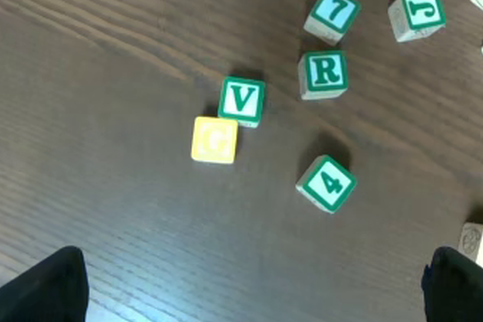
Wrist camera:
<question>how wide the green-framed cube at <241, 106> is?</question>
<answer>Maybe 3.0 cm.</answer>
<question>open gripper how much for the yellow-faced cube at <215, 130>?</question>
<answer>It's about 2.9 cm across.</answer>
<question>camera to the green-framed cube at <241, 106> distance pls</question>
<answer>I'd estimate 33.6 cm.</answer>
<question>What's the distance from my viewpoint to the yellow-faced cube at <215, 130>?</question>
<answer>Close to 33.2 cm.</answer>
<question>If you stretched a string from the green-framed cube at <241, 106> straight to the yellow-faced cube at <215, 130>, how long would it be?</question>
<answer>Straight line: 2.5 cm.</answer>
